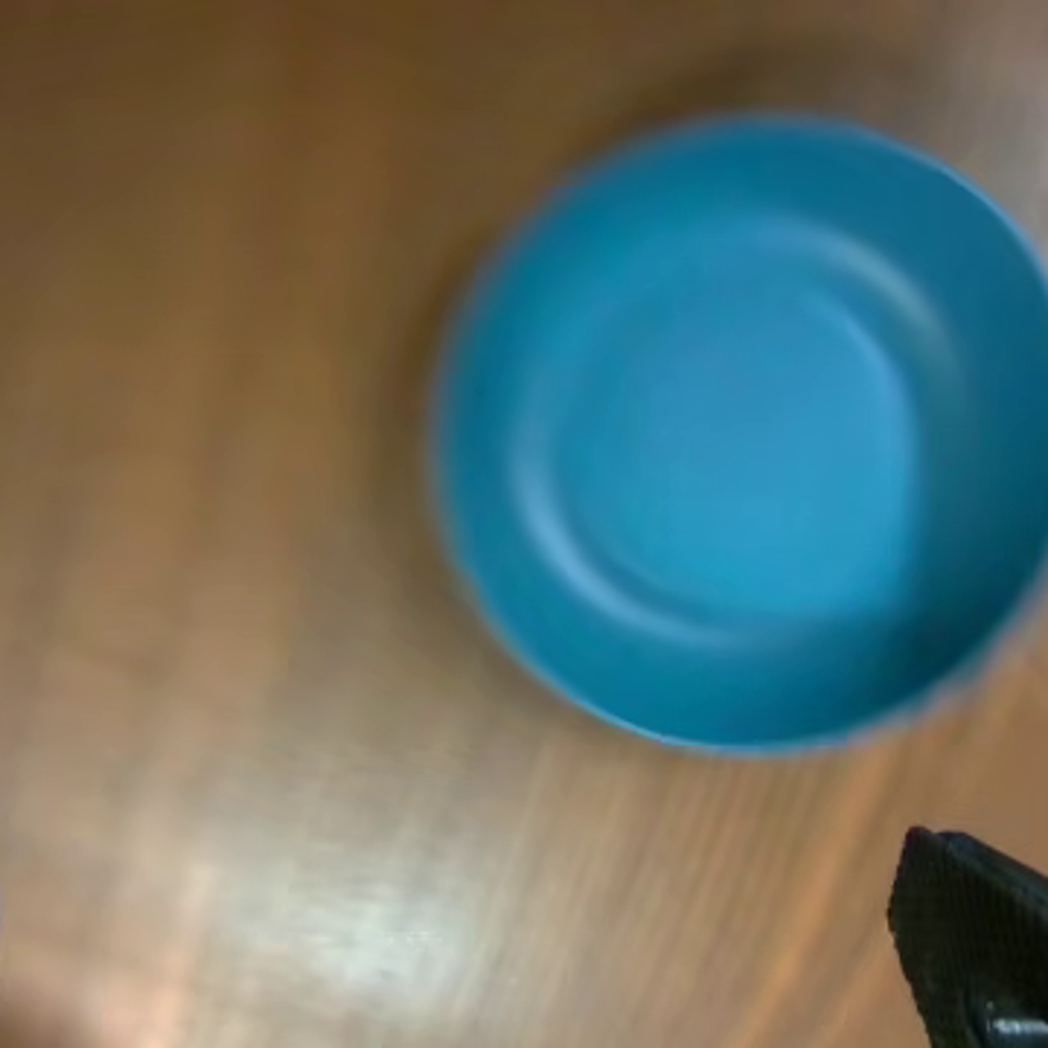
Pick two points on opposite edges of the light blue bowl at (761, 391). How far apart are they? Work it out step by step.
Physical span ≈ 20.6 cm
Edges: (759, 117), (759, 749)
Span in pixels = 749 − 117 = 632 px
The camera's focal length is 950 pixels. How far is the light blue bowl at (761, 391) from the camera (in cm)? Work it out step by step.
Distance from the camera = focal length × physical span / span in pixels = 950 × 20.6 / 632 = 31.0 cm
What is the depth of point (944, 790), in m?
0.34
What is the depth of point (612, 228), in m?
0.32
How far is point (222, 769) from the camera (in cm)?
39.5
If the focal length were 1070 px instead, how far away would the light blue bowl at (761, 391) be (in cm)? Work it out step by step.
Distance from the camera = focal length × physical span / span in pixels = 1070 × 20.6 / 632 = 34.9 cm
